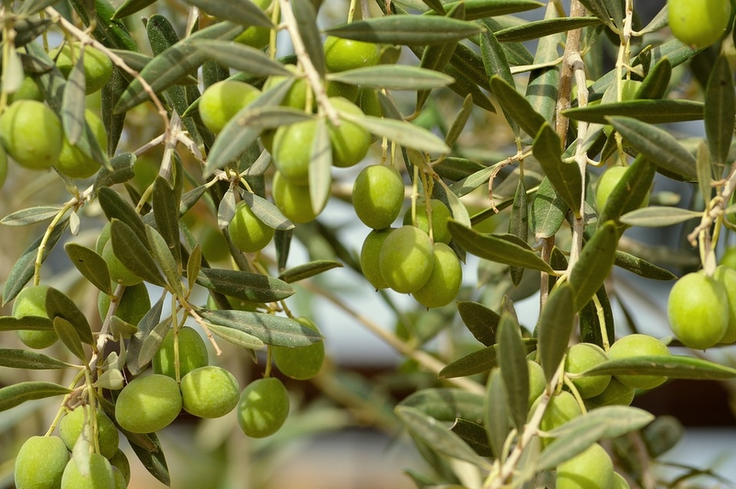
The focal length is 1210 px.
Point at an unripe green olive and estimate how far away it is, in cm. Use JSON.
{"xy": [698, 311], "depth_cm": 39.5}
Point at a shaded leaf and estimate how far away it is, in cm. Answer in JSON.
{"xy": [406, 29], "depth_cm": 40.7}
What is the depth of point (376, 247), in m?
0.444
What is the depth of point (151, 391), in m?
0.427
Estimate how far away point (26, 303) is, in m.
0.462
